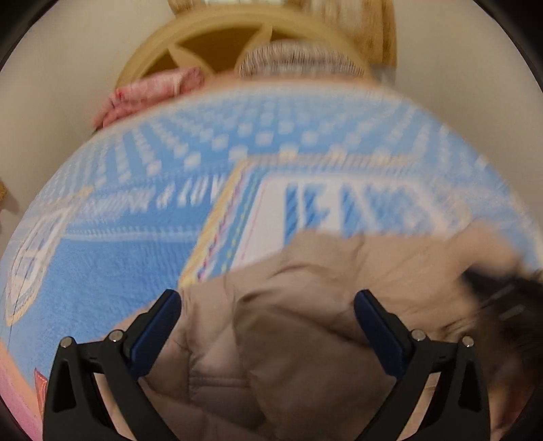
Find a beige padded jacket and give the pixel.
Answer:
(299,339)

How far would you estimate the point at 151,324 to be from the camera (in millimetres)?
71

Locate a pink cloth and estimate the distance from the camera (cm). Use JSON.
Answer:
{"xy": [149, 91], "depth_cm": 62.0}

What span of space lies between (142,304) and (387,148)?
36.8 centimetres

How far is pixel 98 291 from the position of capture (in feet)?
0.492

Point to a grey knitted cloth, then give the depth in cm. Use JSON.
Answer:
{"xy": [291, 57], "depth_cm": 72.5}

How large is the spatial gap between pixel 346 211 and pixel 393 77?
1.495m

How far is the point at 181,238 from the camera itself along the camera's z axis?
0.604 feet

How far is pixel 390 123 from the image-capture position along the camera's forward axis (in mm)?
345

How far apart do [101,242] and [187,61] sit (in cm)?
126.0

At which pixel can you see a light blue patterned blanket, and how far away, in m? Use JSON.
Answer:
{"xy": [118, 254], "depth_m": 0.178}

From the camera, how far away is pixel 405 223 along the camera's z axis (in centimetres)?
17.2

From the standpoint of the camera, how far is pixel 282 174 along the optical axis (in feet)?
0.763

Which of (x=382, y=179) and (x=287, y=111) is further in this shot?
(x=287, y=111)

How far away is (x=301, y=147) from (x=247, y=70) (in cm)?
85.2

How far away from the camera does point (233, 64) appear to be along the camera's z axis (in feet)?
3.028

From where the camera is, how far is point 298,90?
54.1 cm

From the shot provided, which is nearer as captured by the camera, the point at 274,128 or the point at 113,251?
the point at 113,251

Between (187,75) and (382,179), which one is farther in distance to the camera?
(187,75)

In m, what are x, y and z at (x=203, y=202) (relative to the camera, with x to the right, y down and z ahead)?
(-0.065, -0.032, 0.215)

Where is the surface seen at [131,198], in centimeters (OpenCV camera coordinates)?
(-18.1, -4.6, 24.0)
